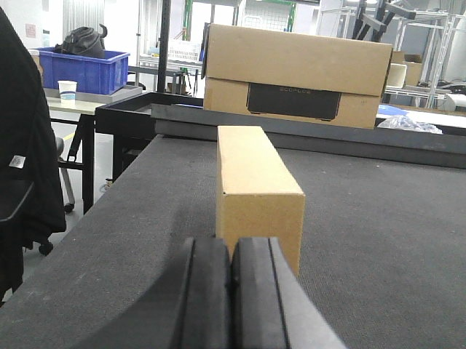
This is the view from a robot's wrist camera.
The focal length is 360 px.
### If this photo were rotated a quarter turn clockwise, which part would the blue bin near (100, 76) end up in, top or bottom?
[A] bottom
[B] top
[B]

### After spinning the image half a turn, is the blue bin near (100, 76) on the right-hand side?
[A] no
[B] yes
[B]

